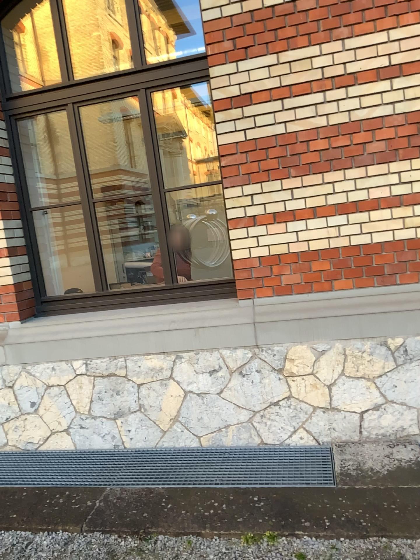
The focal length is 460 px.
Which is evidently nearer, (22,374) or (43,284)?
(22,374)

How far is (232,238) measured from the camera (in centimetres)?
318

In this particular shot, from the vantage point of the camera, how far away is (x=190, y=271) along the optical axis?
14.0 feet

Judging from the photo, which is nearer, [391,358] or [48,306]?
[391,358]

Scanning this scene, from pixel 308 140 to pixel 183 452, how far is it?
2.24 m

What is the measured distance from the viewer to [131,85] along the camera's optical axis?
340cm

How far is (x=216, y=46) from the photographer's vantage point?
301 cm

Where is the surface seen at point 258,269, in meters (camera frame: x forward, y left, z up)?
(3.17, -0.34, 0.03)

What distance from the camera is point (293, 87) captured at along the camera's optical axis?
2959 mm

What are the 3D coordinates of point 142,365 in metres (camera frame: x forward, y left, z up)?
(3.31, 0.48, -0.65)

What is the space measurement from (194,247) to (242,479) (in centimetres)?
209

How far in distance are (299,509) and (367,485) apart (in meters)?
0.42

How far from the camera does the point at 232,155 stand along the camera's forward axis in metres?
3.09

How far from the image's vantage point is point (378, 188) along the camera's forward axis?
2926mm

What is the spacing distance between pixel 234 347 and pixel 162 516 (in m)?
1.12

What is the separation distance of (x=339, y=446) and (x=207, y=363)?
1.01 metres

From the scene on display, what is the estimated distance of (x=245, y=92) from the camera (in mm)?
3020

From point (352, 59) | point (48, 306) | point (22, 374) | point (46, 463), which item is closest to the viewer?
point (352, 59)

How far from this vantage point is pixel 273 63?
117 inches

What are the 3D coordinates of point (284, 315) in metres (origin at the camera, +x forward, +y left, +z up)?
(3.09, -0.50, -0.28)

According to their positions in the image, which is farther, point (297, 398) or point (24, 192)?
point (24, 192)

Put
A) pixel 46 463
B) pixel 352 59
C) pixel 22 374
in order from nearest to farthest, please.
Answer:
pixel 352 59
pixel 46 463
pixel 22 374

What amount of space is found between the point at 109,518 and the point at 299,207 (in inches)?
85.8
